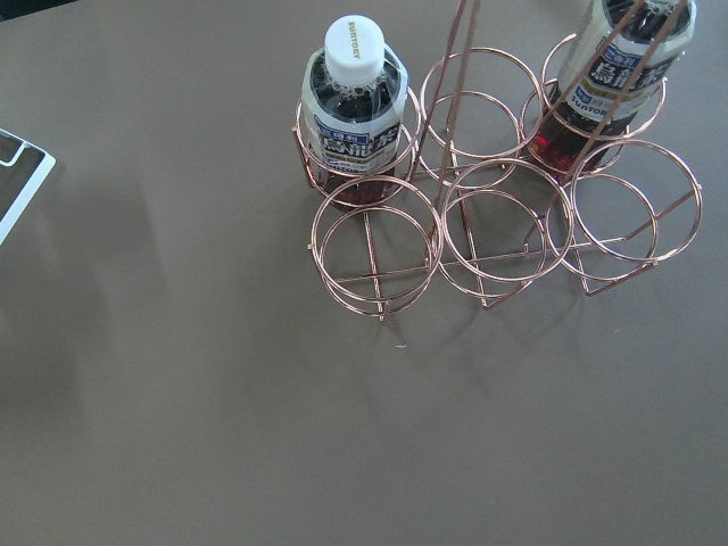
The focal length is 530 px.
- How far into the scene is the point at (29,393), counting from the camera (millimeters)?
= 435
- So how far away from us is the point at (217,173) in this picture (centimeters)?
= 47.7
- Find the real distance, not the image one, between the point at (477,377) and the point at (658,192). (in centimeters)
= 23.4
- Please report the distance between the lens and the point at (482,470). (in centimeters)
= 42.0
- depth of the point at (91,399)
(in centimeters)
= 43.4
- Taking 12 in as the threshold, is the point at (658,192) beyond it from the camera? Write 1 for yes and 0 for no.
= 1
